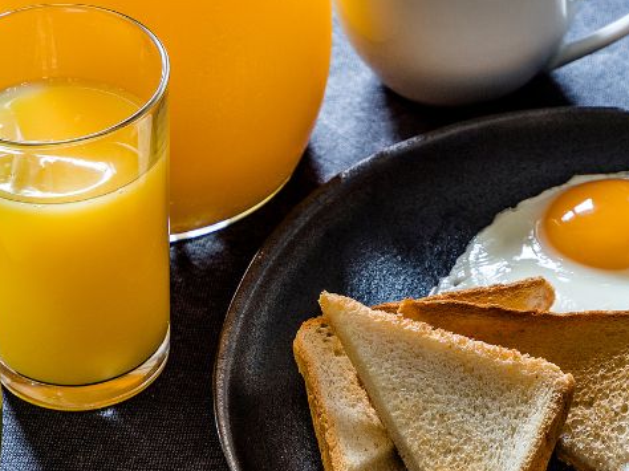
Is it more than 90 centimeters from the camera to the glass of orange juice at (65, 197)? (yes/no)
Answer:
No.
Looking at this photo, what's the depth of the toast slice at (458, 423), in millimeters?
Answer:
573 millimeters.
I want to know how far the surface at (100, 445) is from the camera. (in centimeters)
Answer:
58.9 centimeters.
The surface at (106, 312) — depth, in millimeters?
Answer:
574 millimeters.
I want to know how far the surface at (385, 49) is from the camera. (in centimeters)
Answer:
66.4 centimeters.
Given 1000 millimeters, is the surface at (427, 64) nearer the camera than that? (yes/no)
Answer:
Yes.
